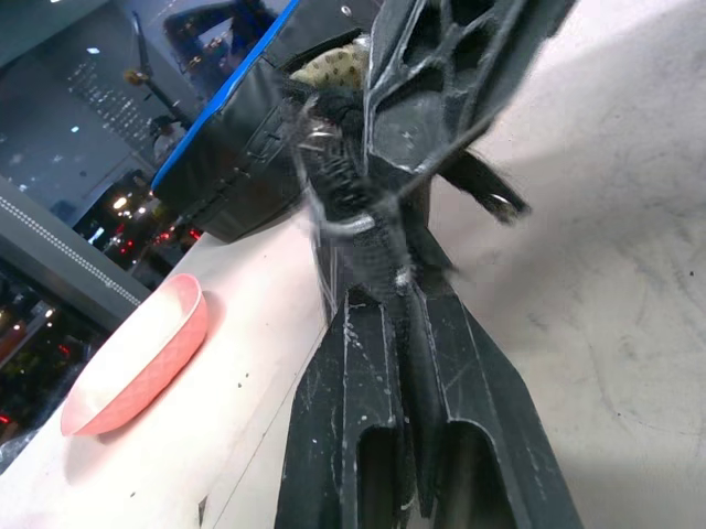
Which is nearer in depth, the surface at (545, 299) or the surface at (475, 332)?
The surface at (475, 332).

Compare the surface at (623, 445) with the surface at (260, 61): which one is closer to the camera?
The surface at (623, 445).

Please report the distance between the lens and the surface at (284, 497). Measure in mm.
55mm.

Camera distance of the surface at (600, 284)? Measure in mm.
150mm.

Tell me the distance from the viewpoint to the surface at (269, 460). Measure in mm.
201mm.

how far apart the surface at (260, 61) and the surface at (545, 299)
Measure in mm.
336mm.

